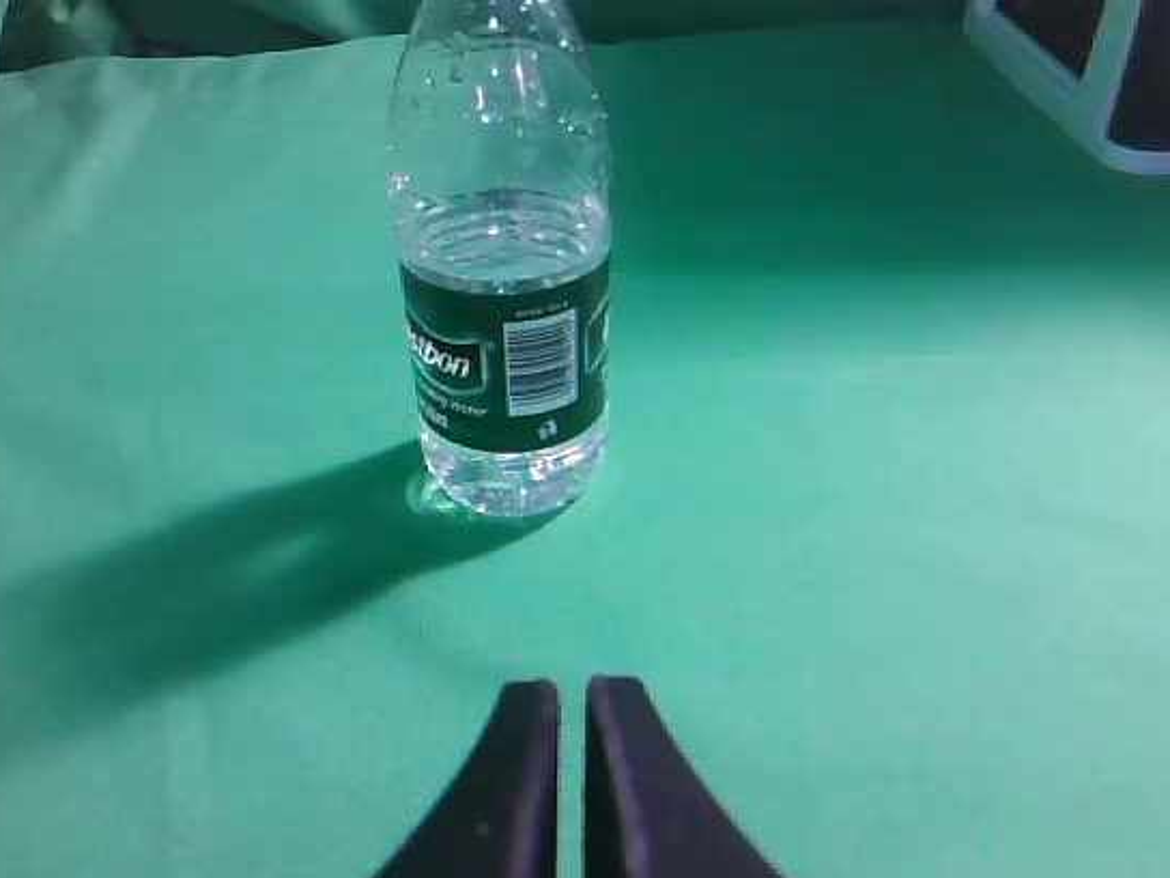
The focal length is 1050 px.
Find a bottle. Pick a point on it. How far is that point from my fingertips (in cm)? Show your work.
Where the fingertips would meet: at (580, 793), depth ≈ 12.0 cm
Bottle: at (497, 112), depth ≈ 25.6 cm
Ahead = object depth − fingertip depth = 25.6 − 12.0 = 13.6 cm
Right of the fingertips ≈ -1.7 cm
Down from the fingertips ≈ -12.4 cm
Straight-line distance = √(ahead² + right² + down²) = √(13.6² + (-1.7)² + (-12.4)²) = 18.5 cm
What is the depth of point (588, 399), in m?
0.310
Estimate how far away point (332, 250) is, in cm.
47.8
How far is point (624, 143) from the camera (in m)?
0.554
